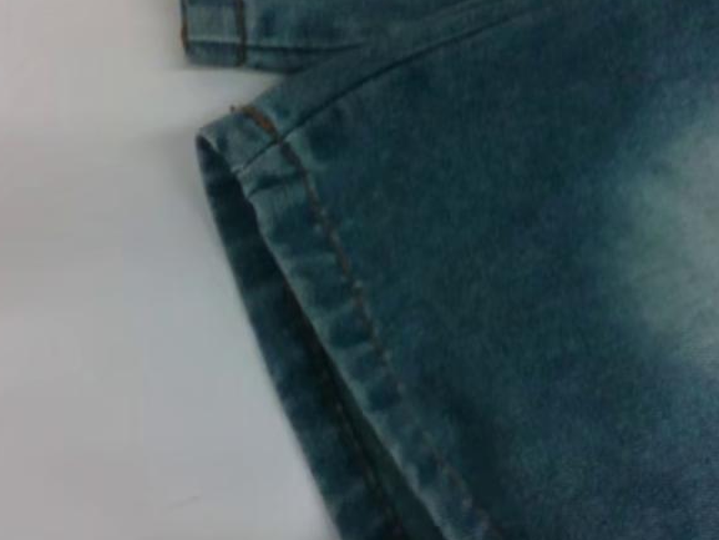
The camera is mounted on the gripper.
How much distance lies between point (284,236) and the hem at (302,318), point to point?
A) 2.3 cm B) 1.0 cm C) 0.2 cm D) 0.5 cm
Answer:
A
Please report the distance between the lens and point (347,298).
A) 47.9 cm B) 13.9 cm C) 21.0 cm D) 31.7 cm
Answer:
C
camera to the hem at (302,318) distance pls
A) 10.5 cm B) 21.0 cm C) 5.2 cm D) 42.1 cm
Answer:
B
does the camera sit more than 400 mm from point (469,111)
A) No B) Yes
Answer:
A
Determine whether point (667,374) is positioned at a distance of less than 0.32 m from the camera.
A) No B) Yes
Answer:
B
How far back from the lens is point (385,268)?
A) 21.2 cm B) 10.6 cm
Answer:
A
